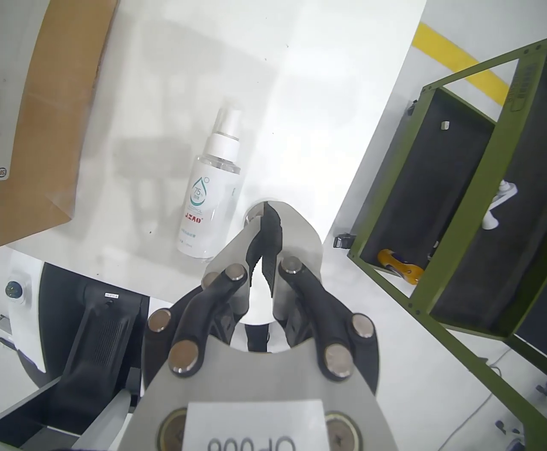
Operator: Could a parallel gripper set to 0.06 m close around the white spray bottle at (215,174)? Yes or no?
Robot: yes
Operator: The white spray bottle at (215,174): how long?
Robot: roughly 0.144 m
Operator: Range to the white spray bottle at (215,174)?
Robot: roughly 0.169 m
